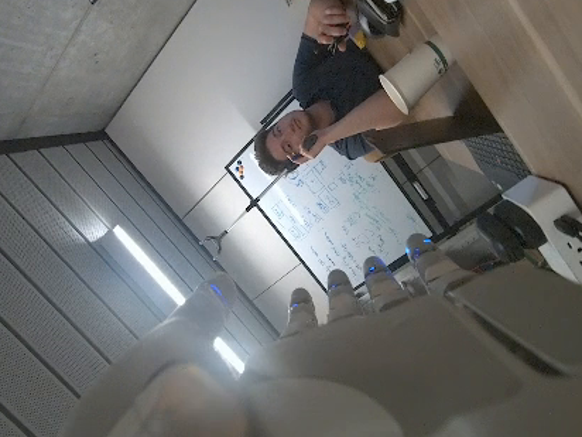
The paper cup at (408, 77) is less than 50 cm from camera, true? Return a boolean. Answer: false
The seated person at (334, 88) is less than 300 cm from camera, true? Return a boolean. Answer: true
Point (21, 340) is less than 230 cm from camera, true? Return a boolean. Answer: true
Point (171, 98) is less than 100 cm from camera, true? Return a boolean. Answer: false
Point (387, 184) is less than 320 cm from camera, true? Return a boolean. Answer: true
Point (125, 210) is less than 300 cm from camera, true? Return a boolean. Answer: true
